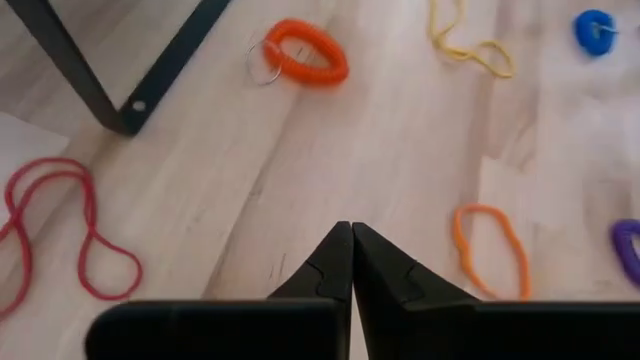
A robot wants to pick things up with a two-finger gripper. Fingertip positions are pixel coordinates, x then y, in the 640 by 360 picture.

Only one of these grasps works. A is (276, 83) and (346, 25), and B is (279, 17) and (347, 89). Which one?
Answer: B

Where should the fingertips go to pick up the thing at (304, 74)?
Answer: [[268, 10], [355, 99]]

